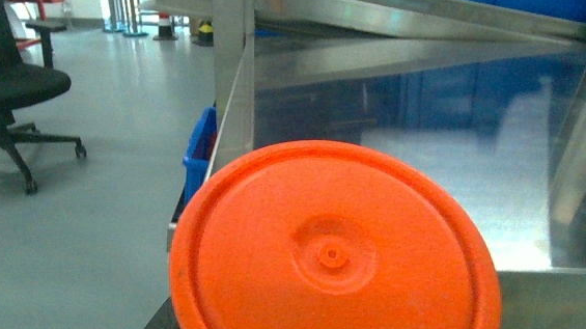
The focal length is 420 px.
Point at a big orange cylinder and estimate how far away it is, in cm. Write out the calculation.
Location: (335, 294)
Edges: (171, 290), (498, 290)
Apparent size = 498 - 171 = 327 px
True size ≈ 5.0 cm
Distance = focal length · true size / apparent size = 420 · 5.0 / 327 = 6.4 cm
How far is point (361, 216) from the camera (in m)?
0.065
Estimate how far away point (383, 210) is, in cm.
6.6
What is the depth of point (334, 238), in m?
0.065
